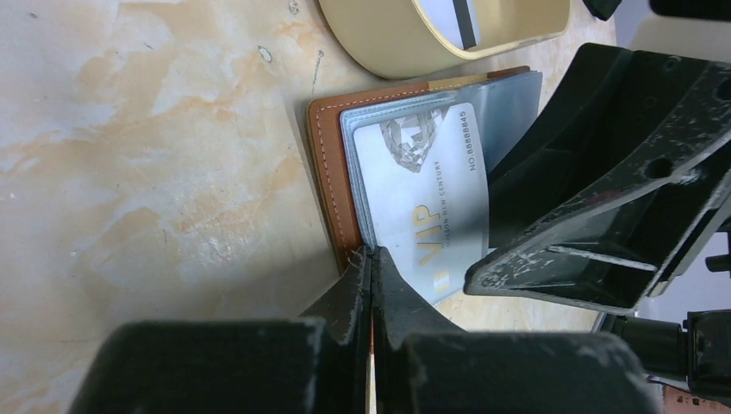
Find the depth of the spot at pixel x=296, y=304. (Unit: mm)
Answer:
About 132 millimetres.
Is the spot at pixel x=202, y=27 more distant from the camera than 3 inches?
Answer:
Yes.
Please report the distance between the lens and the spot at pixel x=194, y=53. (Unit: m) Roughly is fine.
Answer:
Roughly 0.11 metres from the viewpoint.
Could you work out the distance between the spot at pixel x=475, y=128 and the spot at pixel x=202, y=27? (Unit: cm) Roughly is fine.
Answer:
Around 11 centimetres.
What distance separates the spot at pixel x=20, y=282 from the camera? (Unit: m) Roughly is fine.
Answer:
Approximately 0.08 metres.
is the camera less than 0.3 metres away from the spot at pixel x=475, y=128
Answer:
Yes.
